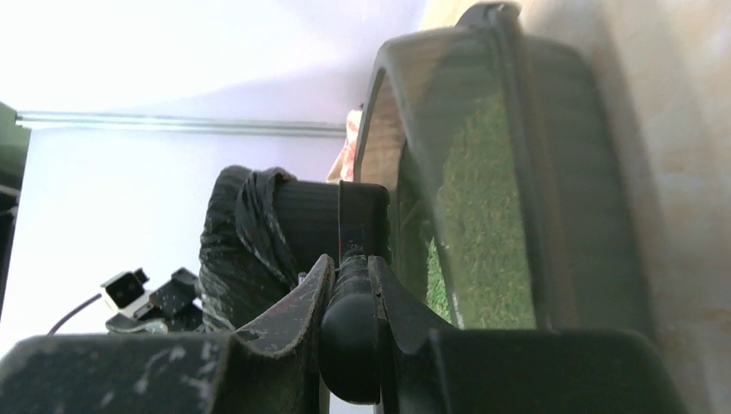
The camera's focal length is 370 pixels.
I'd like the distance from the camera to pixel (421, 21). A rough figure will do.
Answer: Approximately 23 inches.
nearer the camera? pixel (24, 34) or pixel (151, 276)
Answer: Pixel (24, 34).
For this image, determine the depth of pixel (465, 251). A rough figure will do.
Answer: Approximately 6 inches.
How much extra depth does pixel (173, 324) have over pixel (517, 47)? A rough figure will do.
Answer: Approximately 13 inches.
